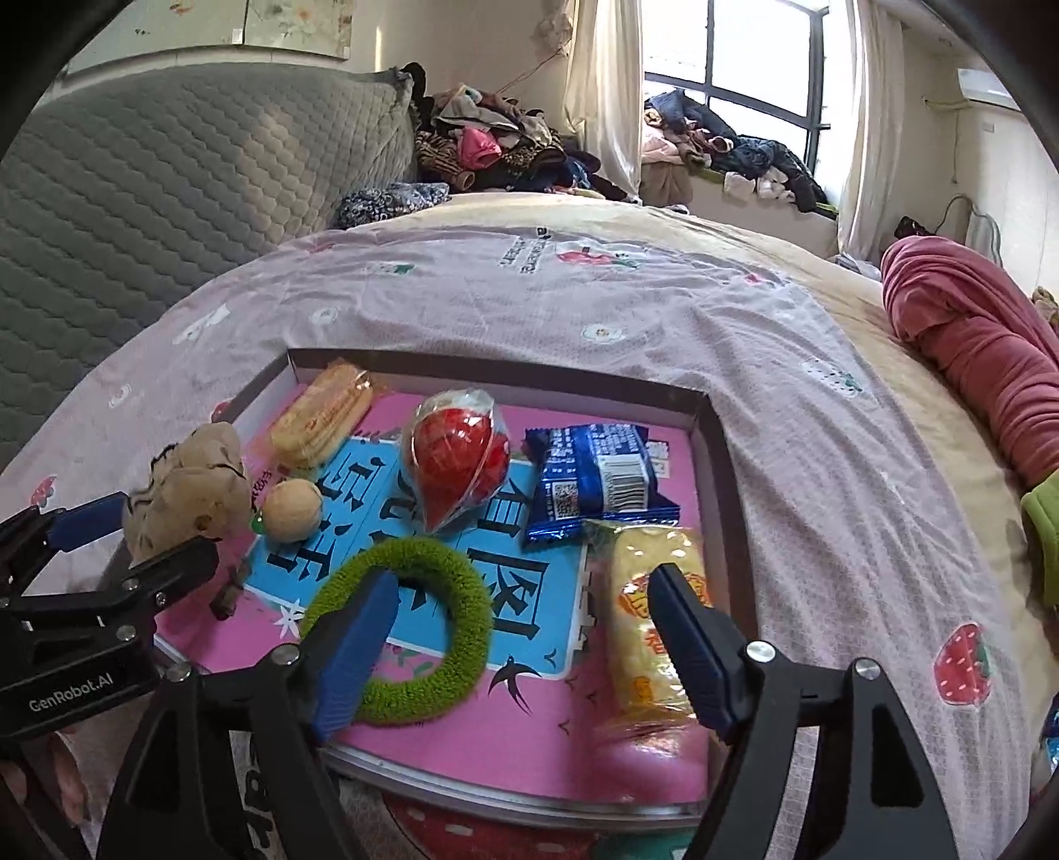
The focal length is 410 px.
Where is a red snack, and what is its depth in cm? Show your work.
Location: (454, 443)
Endpoints: (407, 472), (507, 438)
Span in pixels = √((507 − 407)² + (472 − 438)²) = 106 px
Actual span ≈ 4.7 cm
Distance = focal length × actual span / span in pixels = 410 × 4.7 / 106 = 18.2 cm
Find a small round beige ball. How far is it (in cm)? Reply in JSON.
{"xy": [292, 512], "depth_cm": 16.9}
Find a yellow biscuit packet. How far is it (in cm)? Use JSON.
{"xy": [648, 690], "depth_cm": 11.4}
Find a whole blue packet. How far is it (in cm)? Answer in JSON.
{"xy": [597, 473], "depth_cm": 18.6}
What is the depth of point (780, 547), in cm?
18.2
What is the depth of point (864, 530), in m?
0.184
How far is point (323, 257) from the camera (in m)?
0.525
